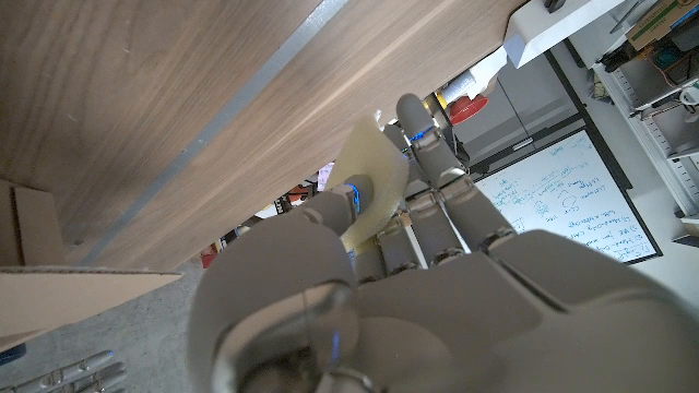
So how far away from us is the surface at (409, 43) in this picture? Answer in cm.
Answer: Its depth is about 28.7 cm.
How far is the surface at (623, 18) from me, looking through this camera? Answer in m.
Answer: The surface at (623, 18) sits about 1.288 m away.
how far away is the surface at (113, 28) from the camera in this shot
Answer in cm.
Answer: That's 15.7 cm.
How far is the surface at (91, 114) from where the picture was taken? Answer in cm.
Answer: It's roughly 20.2 cm from the lens.
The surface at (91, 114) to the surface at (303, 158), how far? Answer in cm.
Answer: roughly 27.6 cm
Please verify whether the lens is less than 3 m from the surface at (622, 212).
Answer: yes
